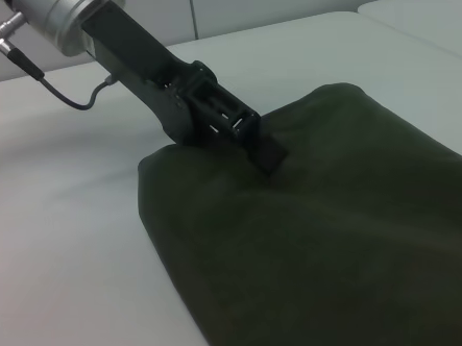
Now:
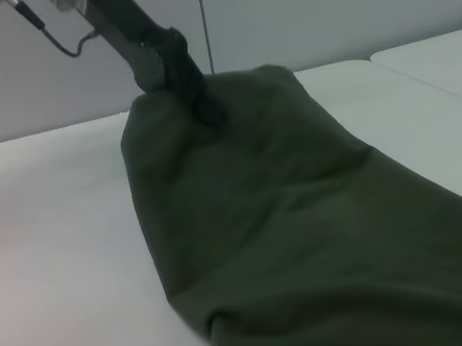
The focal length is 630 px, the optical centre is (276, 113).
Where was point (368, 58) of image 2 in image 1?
[356, 10]
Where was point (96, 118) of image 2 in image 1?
[73, 68]
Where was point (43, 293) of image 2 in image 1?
[11, 248]
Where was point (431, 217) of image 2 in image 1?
[415, 174]
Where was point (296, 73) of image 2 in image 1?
[282, 24]
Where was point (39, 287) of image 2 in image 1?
[7, 241]
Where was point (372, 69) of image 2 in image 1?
[360, 21]
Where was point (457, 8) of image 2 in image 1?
out of view
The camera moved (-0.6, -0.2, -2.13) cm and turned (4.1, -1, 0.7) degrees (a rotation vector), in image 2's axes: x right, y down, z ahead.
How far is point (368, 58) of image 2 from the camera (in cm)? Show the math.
Match in image 1: (356, 10)
Lens distortion: small
Without the rotation = (356, 10) rotated by (-4.1, 1, -0.7) degrees = (365, 55)
Parallax in x = 365 - 368 = -3 px, too small to triangulate
Estimated depth ≈ 87.6 cm
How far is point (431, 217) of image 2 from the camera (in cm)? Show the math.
Match in image 1: (415, 174)
Lens distortion: small
Without the rotation = (415, 174) rotated by (-4.1, 1, -0.7) degrees = (429, 218)
Parallax in x = 429 - 431 = -2 px, too small to triangulate
Estimated depth ≈ 43.8 cm
